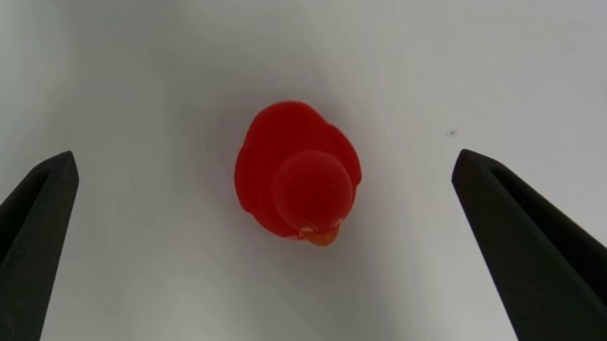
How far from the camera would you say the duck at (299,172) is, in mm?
169 millimeters
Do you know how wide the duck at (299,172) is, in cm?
4.5 centimeters
